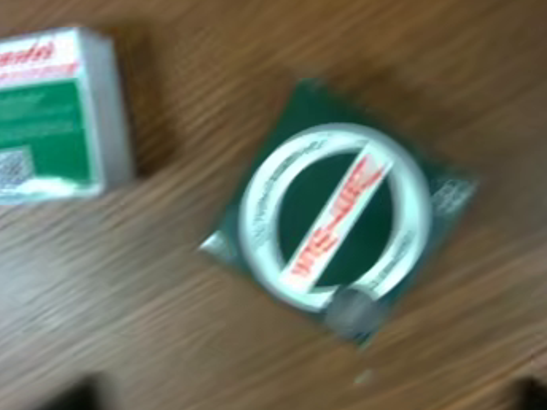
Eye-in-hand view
[request] quick q: the surface at column 352, row 178 farther from cam than the surface at column 446, row 293?
[reply] no
[request] How much distance separates the camera from the surface at column 24, row 377 in metres? A rough figure will do. Digits only.
[reply] 0.21
[request] Range to the surface at column 190, row 89 in metres? A rough figure will do. Digits only.
[reply] 0.19
